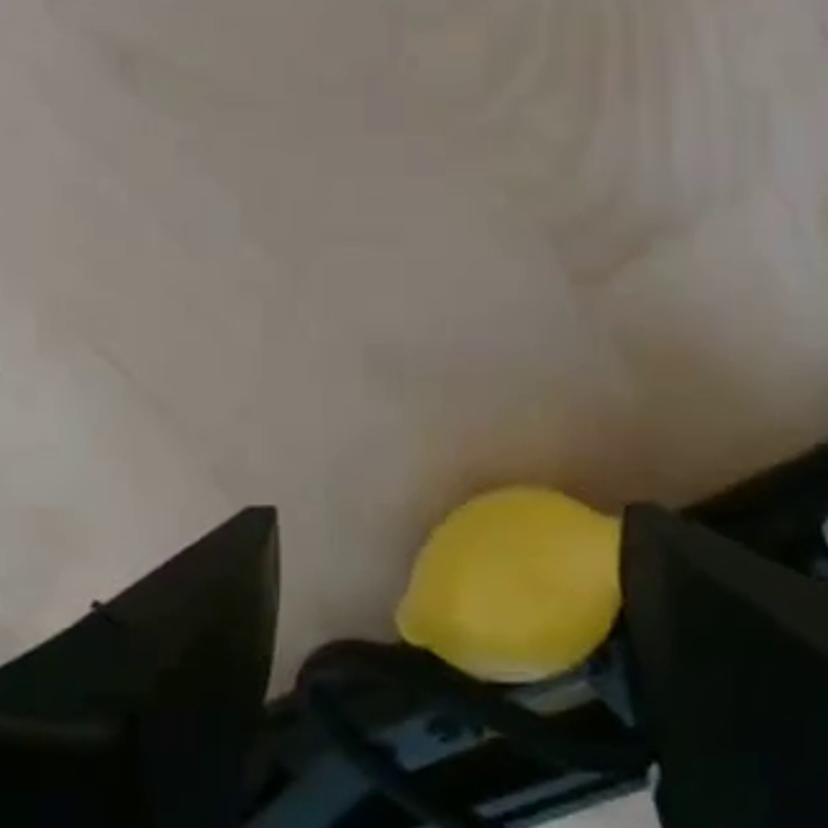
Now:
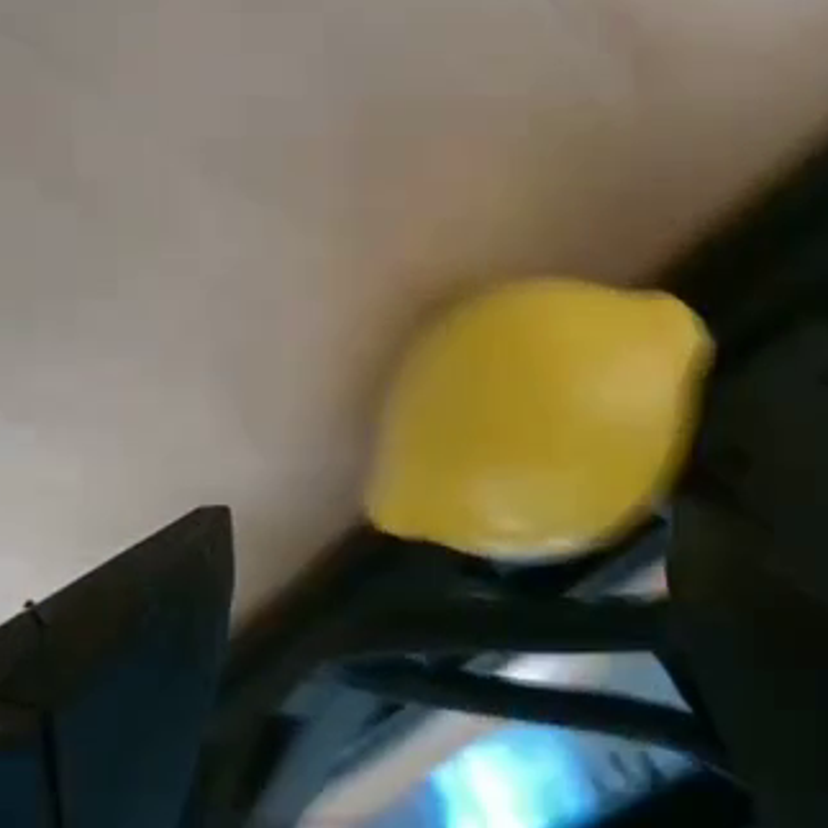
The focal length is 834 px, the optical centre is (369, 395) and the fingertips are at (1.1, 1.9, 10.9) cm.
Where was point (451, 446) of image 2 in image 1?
[460, 583]
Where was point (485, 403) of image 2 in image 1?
[489, 559]
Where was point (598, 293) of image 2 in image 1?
[571, 503]
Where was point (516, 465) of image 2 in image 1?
[498, 606]
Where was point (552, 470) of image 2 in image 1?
[522, 614]
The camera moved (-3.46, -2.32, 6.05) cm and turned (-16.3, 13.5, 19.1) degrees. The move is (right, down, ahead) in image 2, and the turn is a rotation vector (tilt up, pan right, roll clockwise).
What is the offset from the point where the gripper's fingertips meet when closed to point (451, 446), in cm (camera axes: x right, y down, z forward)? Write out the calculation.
In image 1: (460, 583)
Lens distortion: small
Corrected for the turn = (460, 583) rotated by (16.3, -13.5, -19.1) degrees = (281, 339)
Parallax in x = 281 - 451 = -170 px
Pixels from centre = 281 - 369 = -88 px
Depth = (focal length · move right - pixels from centre · move ahead) / parallax = (834 · (-3.46) - (-88) · 6.05) / (-170) = (-2885.64 - (-532.4)) / (-170) = -2353.24 / (-170) = 13.8 cm
Right of the camera = (x - centre x) · depth / focal length = (451 - 369) · 13.8 / 834 = 1.4 cm
Down from the camera = (y - centre y) · depth / focal length = (446 - 395) · 13.8 / 834 = 0.8 cm
Offset = (right, down, depth) - fingertips = (1.4, 0.8, 13.8) - (1.1, 1.9, 10.9) = (0.3, -1.1, 2.9) cm
Between the fingers? no
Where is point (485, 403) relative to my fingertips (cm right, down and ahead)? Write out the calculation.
In image 1: (489, 559)
Lens distortion: small
Corrected for the turn = (489, 559) rotated by (16.3, -13.5, -19.1) degrees = (300, 308)
Parallax in x = 300 - 485 = -185 px
Pixels from centre = 300 - 369 = -69 px
Depth = (focal length · move right - pixels from centre · move ahead) / parallax = (834 · (-3.46) - (-69) · 6.05) / (-185) = (-2885.64 - (-417.45)) / (-185) = -2468.19 / (-185) = 13.3 cm
Right of the camera = (x - centre x) · depth / focal length = (485 - 369) · 13.3 / 834 = 1.8 cm
Down from the camera = (y - centre y) · depth / focal length = (403 - 395) · 13.3 / 834 = 0.1 cm
Offset = (right, down, depth) - fingertips = (1.8, 0.1, 13.3) - (1.1, 1.9, 10.9) = (0.7, -1.8, 2.4) cm
Between the fingers? no
